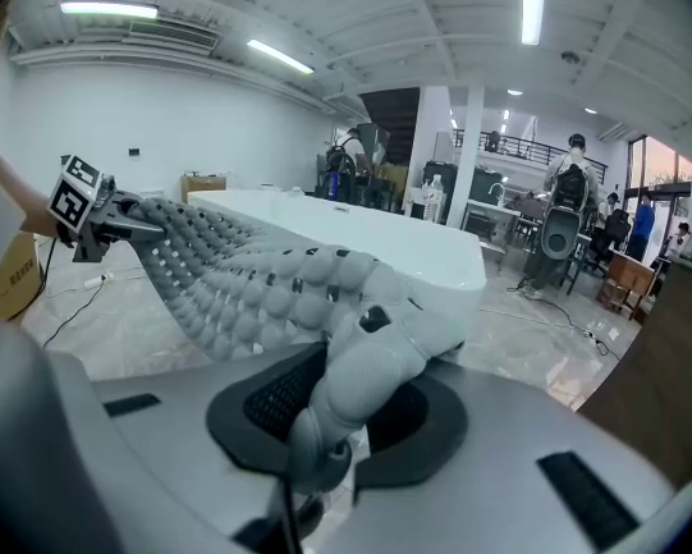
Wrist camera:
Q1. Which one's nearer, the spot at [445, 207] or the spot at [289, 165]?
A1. the spot at [445, 207]

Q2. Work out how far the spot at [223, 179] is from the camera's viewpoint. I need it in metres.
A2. around 2.38 metres

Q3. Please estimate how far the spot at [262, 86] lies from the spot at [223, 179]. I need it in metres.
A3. around 2.18 metres

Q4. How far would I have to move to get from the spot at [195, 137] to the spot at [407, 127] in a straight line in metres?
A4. around 3.98 metres

